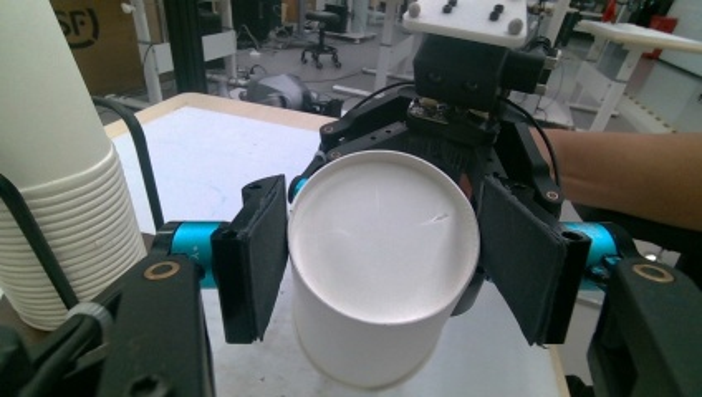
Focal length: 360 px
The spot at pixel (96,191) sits 19 centimeters from the camera.
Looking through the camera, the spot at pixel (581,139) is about 30 centimeters away.
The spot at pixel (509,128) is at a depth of 19 centimeters.
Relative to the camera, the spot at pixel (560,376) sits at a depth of 24 centimeters.
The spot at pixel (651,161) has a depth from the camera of 29 centimeters.
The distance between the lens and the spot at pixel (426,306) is 9 centimeters.
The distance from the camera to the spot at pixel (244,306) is 8 centimeters.
